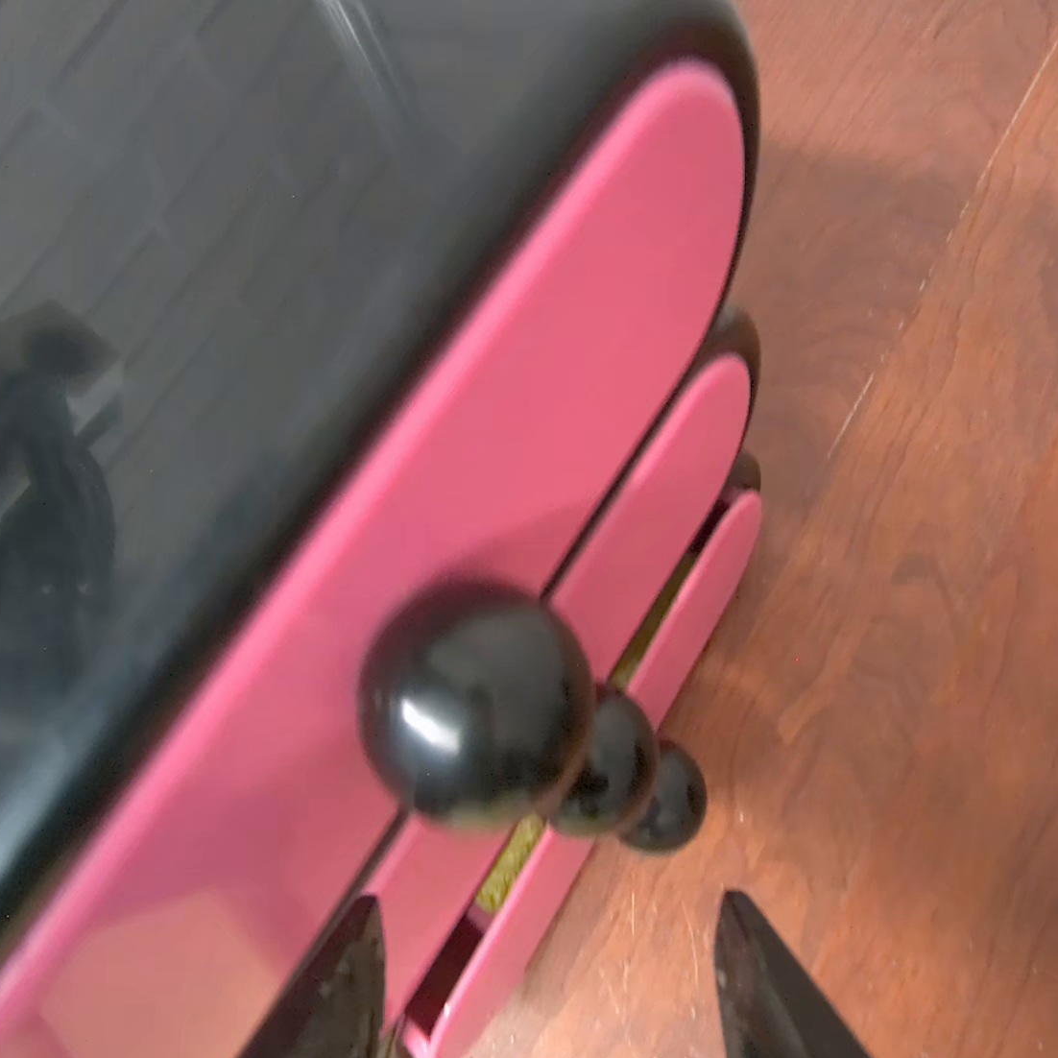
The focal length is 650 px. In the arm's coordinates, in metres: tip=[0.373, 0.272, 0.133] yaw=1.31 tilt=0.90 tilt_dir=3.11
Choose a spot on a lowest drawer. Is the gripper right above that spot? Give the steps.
Lowest drawer: pixel (700, 588)
Where the gripper would land: (660, 899)
Error right in the image ≈ 0.022 m
Error up in the image ≈ 0.077 m
Image right, in the arm's axes = (cos(yaw), sin(yaw)) = (cos(1.31), sin(1.31)) = (0.258, 0.966)
Image up, in the arm's axes = (-sin(yaw), cos(yaw)) = (-0.966, 0.258)
Move = error right × image right + error up × image up = 0.022 × (0.258, 0.966) + 0.077 × (-0.966, 0.258) = (-0.069, 0.041) m
Target = tip + move = (0.373, 0.272) + (-0.069, 0.041) = (0.304, 0.313) m
Length of the move = √((-0.069)² + 0.041²) = 0.080 m
Lined up (within 0.02 m)? 0.080 ≥ 0.02, so no
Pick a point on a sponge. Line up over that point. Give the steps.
Sponge: pixel (512, 862)
Where the gripper would land: (660, 899)
Error right in the image ≈ -0.030 m
Error up in the image ≈ 0.009 m
Image right, in the arm's axes = (cos(yaw), sin(yaw)) = (cos(1.31), sin(1.31)) = (0.258, 0.966)
Image up, in the arm's axes = (-sin(yaw), cos(yaw)) = (-0.966, 0.258)
Move = error right × image right + error up × image up = -0.030 × (0.258, 0.966) + 0.009 × (-0.966, 0.258) = (-0.016, -0.027) m
Target = tip + move = (0.373, 0.272) + (-0.016, -0.027) = (0.357, 0.245) m
Length of the move = √((-0.016)² + (-0.027)²) = 0.031 m
Lined up already (within 0.02 m)? 0.031 ≥ 0.02, so no
